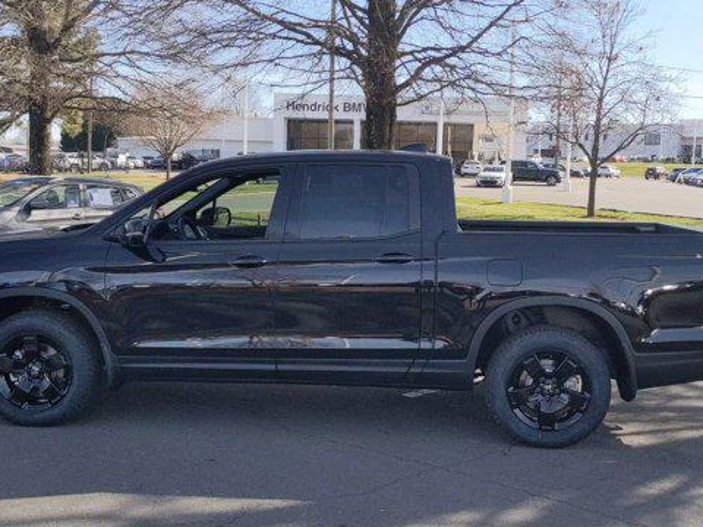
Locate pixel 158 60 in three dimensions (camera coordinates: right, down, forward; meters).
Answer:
(-4.66, -4.91, 20.58)

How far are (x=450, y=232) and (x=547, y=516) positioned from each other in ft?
6.20

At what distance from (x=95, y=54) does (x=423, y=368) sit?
1846cm

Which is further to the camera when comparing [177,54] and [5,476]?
[177,54]

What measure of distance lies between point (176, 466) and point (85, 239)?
5.40 feet

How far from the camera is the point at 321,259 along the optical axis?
17.8 ft

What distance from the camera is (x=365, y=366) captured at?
17.9 ft

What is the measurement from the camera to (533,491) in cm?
479

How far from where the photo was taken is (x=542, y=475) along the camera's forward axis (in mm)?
5055

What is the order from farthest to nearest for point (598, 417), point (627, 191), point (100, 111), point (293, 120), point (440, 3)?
point (293, 120)
point (627, 191)
point (100, 111)
point (440, 3)
point (598, 417)

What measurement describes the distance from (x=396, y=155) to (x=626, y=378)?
2.11 m

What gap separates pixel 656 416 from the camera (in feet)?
21.1

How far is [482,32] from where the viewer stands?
13103 millimetres

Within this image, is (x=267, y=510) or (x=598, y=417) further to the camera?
(x=598, y=417)

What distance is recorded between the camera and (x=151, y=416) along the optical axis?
6.06 meters

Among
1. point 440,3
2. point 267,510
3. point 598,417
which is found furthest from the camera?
point 440,3

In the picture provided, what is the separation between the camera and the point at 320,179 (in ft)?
18.5

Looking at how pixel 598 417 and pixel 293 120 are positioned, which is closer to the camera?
pixel 598 417

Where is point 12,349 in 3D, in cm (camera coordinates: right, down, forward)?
(-227, 57, 571)

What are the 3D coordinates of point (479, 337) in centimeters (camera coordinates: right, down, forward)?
(82, 47, 541)

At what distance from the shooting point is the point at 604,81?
26914 mm

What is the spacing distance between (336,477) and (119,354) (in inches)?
68.0

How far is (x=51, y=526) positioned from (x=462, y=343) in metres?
2.62
